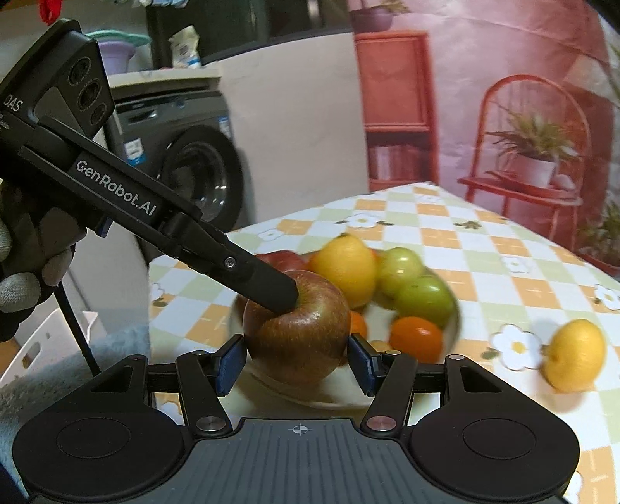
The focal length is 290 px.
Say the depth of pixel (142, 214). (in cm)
8.4

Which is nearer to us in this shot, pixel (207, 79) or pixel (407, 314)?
pixel (407, 314)

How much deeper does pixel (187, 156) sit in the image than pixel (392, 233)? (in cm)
63.4

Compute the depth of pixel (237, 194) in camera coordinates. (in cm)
121.1

